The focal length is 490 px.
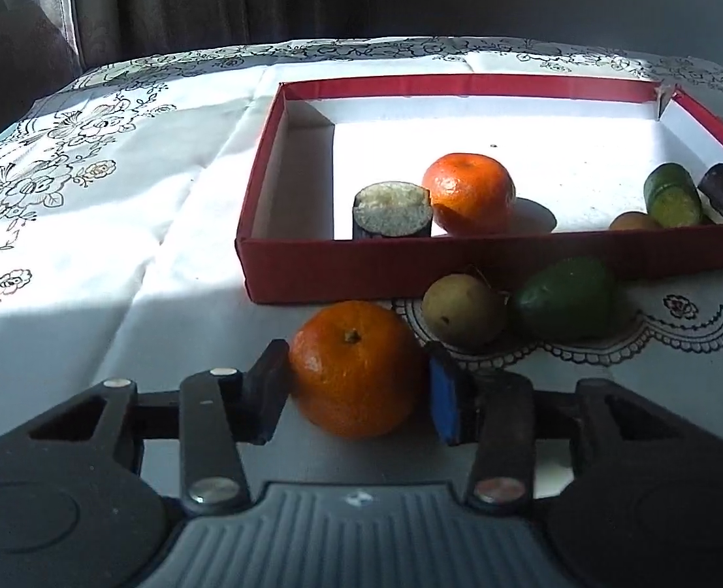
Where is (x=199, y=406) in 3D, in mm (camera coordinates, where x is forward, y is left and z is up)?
(89, 31, -22)

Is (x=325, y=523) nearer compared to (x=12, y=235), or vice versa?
(x=325, y=523)

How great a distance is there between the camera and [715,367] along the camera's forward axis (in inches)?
6.55

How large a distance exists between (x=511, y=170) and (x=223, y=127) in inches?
8.61

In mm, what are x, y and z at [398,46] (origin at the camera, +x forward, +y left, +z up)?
(519, -45, 289)

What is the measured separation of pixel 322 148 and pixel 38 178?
0.222 metres

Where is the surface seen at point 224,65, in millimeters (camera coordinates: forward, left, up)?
(472, 150, 244)

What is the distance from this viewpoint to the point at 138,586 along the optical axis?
4.4cm

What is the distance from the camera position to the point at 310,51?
50.5 cm

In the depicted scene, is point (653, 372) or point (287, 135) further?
point (287, 135)

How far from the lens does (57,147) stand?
35.0 cm

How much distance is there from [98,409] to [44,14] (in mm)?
711

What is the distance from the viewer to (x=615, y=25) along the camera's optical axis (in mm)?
973

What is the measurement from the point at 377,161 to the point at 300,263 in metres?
0.129

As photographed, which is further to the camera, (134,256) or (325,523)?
(134,256)

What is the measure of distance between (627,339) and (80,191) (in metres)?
0.331

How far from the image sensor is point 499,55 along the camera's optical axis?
0.473 metres

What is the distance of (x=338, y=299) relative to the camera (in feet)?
0.671

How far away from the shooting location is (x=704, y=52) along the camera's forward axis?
92.0 centimetres

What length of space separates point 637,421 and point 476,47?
539 millimetres

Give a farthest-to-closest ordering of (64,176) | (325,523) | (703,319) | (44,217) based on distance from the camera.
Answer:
(64,176)
(44,217)
(703,319)
(325,523)

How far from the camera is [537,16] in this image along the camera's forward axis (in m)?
1.030

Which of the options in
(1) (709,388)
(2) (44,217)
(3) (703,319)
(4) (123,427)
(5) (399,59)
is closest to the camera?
(4) (123,427)
